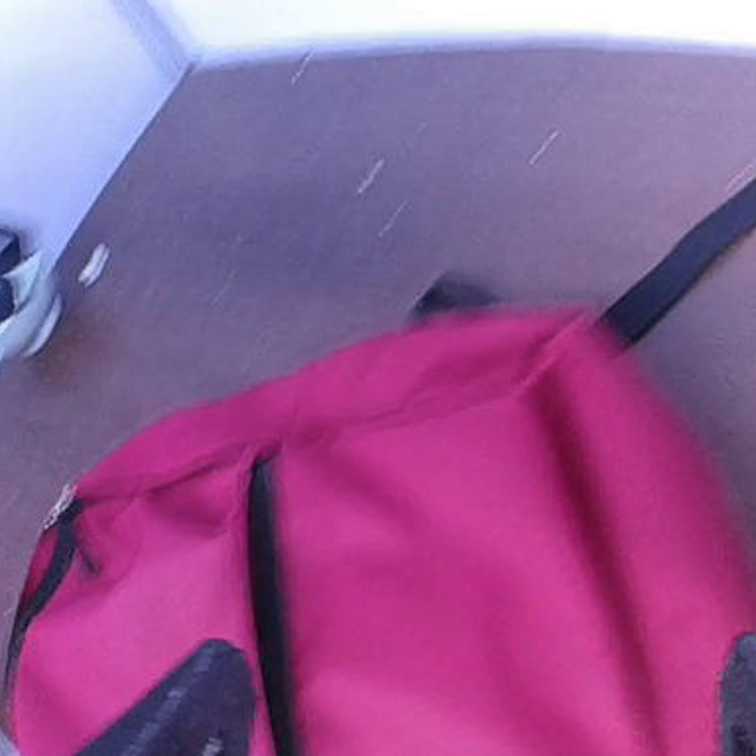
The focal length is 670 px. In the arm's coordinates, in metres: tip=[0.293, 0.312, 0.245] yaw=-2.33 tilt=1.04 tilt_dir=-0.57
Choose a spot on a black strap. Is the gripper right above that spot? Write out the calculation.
Black strap: pixel (642, 306)
Spot straight below the gripper: (620, 697)
Offset right in the image ≈ 0.030 m
Offset up in the image ≈ 0.214 m
Image right, in the arm's axes = (cos(yaw), sin(yaw)) = (cos(-2.33), sin(-2.33)) = (-0.688, -0.725)
Image up, in the arm's axes = (-sin(yaw), cos(yaw)) = (0.725, -0.688)
Move = offset right × image right + offset up × image up = 0.030 × (-0.688, -0.725) + 0.214 × (0.725, -0.688) = (0.135, -0.169) m
New position = tip + move = (0.293, 0.312) + (0.135, -0.169) = (0.428, 0.143) m
Length of the move = √(0.135² + (-0.169)²) = 0.216 m
Lined up (within 0.02 m)? 0.216 ≥ 0.02, so no
